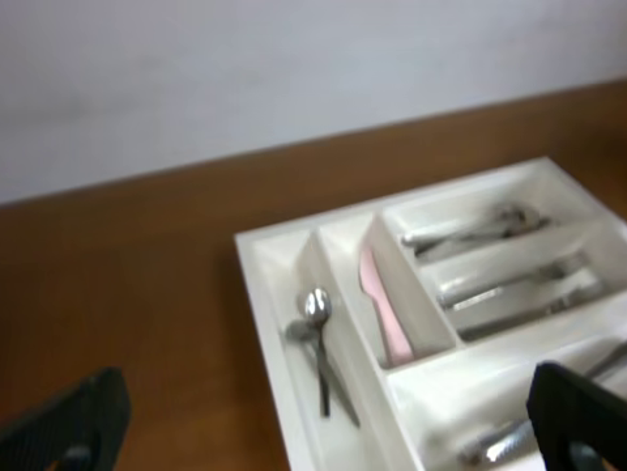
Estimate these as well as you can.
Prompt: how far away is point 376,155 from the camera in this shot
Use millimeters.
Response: 692 millimeters or so.

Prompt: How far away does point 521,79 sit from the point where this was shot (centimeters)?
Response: 77.2 centimeters or so.

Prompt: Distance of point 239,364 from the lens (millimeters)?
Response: Close to 440 millimeters.

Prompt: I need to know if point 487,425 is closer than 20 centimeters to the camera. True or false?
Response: false

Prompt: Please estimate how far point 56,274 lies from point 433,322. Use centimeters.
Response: They're about 46.5 centimeters apart.

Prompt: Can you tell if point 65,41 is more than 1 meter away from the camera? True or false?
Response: false

